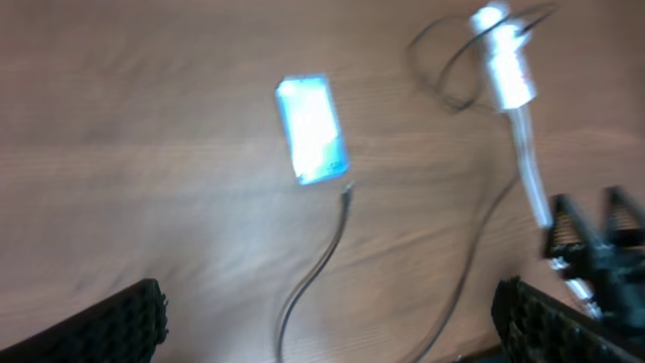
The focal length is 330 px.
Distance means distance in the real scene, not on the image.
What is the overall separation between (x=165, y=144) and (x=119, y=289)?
0.186m

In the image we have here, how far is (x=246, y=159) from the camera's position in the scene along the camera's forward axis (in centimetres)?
46.1

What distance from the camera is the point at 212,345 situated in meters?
0.405

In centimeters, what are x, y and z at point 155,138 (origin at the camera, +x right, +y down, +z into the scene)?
(-22.0, -5.7, 42.7)

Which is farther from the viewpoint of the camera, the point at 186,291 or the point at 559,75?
the point at 559,75

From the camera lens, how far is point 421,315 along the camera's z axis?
0.504 meters

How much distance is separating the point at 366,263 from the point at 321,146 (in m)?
0.187

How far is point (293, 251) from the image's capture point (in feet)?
1.504

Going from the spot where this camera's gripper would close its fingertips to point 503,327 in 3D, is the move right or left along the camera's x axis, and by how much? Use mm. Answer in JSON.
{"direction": "right", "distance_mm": 52}

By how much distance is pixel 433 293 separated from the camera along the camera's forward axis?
51.7 centimetres

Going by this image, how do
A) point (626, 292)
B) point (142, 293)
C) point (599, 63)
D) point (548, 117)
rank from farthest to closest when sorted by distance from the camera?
point (599, 63)
point (548, 117)
point (626, 292)
point (142, 293)

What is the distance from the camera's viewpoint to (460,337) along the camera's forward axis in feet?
1.699

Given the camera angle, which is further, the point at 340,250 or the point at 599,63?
the point at 599,63

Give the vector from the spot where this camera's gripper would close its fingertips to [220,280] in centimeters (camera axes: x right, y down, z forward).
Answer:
(-13.2, 9.3, 32.6)

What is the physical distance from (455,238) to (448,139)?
0.569 ft

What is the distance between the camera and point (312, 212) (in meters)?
0.478

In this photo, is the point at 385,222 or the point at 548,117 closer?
the point at 385,222

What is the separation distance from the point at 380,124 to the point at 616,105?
639mm

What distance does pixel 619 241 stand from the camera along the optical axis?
0.411m

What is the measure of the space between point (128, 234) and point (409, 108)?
46.4cm

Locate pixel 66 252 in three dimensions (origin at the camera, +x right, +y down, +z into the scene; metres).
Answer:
(-0.297, 0.081, 0.374)

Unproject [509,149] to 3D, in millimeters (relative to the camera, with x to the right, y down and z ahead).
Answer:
(357, -62, 625)

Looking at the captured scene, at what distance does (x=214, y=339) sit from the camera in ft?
1.334

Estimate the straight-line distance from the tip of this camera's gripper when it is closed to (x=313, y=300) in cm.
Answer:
38.3

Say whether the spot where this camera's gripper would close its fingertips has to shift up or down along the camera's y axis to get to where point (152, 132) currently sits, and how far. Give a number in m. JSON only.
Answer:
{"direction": "up", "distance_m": 0.099}

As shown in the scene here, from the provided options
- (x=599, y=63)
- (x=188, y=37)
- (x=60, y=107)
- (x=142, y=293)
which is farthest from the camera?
(x=599, y=63)

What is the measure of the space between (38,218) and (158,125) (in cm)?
17.0
